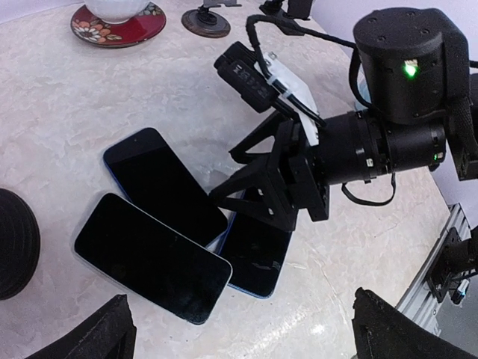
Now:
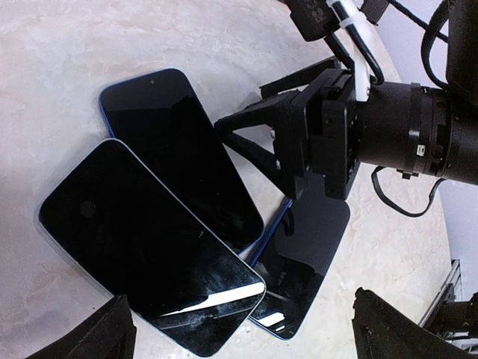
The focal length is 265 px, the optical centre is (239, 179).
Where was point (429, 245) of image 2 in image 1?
[413, 198]
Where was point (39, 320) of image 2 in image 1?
[87, 311]
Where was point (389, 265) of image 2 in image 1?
[363, 225]
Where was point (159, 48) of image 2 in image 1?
[124, 116]
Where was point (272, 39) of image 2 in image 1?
[209, 75]
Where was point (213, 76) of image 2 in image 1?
[167, 124]
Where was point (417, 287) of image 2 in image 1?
[407, 238]
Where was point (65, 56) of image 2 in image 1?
[63, 142]
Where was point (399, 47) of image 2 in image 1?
[343, 28]
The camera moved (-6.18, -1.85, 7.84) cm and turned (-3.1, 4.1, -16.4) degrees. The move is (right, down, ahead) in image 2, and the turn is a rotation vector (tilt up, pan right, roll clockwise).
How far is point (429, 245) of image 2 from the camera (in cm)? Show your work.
In image 1: (413, 198)
Lens distortion: too large to triangulate
Estimated depth ≈ 38.6 cm
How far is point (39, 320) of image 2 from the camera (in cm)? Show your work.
In image 1: (87, 311)
Lens distortion: too large to triangulate
Estimated depth ≈ 10.8 cm
